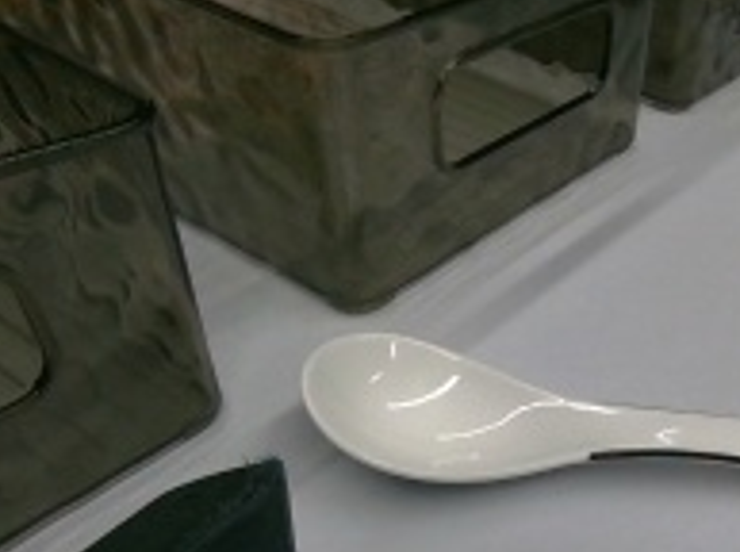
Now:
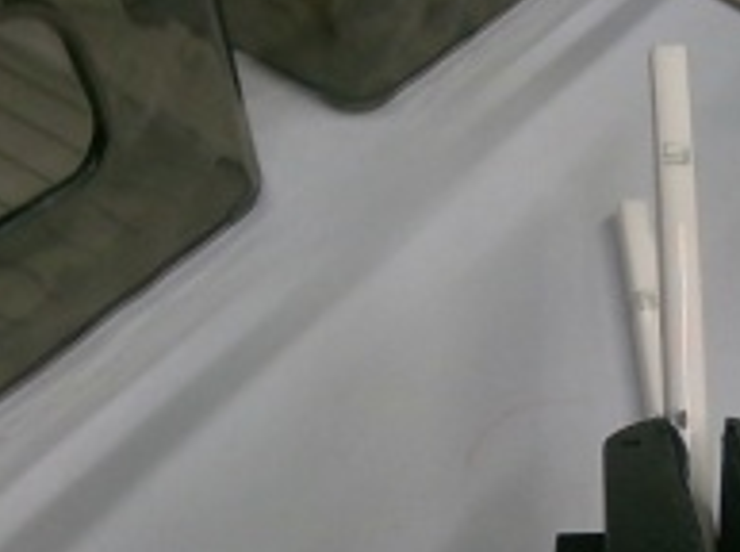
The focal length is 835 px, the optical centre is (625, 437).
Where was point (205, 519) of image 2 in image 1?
[634, 276]
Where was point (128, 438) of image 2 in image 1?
[587, 243]
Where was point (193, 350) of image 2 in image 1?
[610, 211]
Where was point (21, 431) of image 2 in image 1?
[535, 235]
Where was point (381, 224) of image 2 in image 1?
[696, 166]
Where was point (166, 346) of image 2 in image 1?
[596, 209]
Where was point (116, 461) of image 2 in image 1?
[584, 251]
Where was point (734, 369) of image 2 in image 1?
out of view
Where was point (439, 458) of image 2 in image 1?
out of view
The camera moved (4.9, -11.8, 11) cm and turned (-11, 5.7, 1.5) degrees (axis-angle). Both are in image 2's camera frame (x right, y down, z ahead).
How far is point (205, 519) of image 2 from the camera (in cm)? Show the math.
Match in image 1: (634, 276)
Lens distortion: small
Without the rotation = (634, 276) rotated by (11, -5.7, -1.5) degrees = (542, 101)
Parallax in y = 101 - 519 = -418 px
Pixels from centre = 101 - 437 = -336 px
Depth = (focal length × move down - pixels from centre × move ahead) / parallax = (835 × (-11.8) - (-336) × 11) / (-418) = (-9853 - (-3696)) / (-418) = -6157 / (-418) = 14.7 cm
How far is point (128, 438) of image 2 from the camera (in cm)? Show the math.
Match in image 1: (587, 243)
Lens distortion: small
Without the rotation = (587, 243) rotated by (11, -5.7, -1.5) degrees = (490, 63)
Parallax in y = 63 - 438 = -375 px
Pixels from centre = 63 - 437 = -374 px
Depth = (focal length × move down - pixels from centre × move ahead) / parallax = (835 × (-11.8) - (-374) × 11) / (-375) = (-9853 - (-4114)) / (-375) = -5739 / (-375) = 15.3 cm
